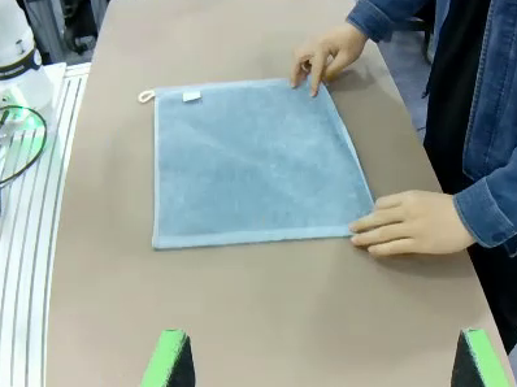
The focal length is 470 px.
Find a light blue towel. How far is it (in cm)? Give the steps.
Location: (259, 165)
Opposite edges: (155, 168), (355, 155)
Size in the image = sqrt((355 - 155)**2 + (168 - 155)**2) = 200 px
Real size ~ 32.0 cm
Distance from the camera = focal length * real size / size in the image = 470 * 32.0 / 200 = 75.2 cm
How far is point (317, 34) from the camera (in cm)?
95.5
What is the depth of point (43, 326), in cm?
68.7
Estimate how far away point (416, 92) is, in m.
2.26
